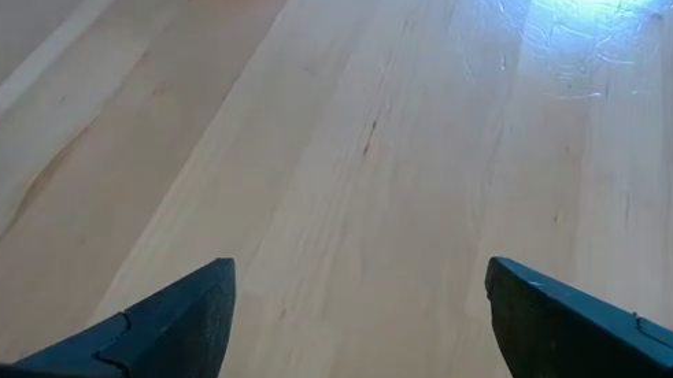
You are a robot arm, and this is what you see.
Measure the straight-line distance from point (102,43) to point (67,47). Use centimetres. 1.6 centimetres
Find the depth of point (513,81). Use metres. 0.273 metres
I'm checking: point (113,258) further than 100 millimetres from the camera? yes
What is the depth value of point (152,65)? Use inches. 8.6 inches
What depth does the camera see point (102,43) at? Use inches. 8.6 inches
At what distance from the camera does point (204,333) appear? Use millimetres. 84 millimetres
